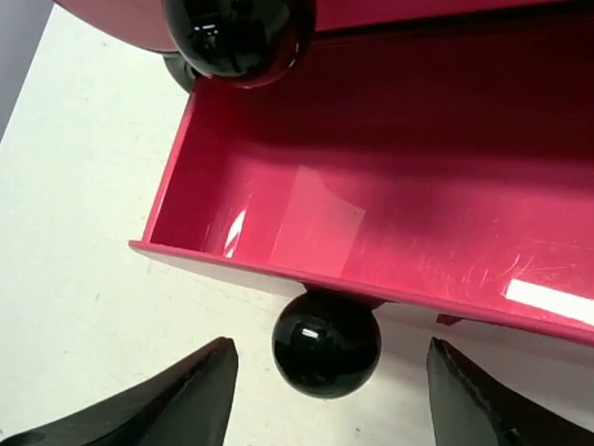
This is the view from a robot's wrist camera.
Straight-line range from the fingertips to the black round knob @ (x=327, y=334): 0.02 metres.
